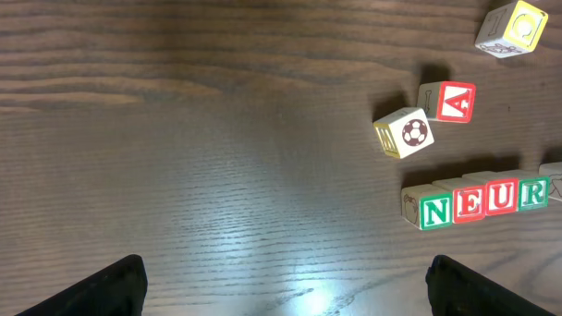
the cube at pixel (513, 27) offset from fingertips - 17.6 cm right / 6.8 cm up / 18.0 cm forward
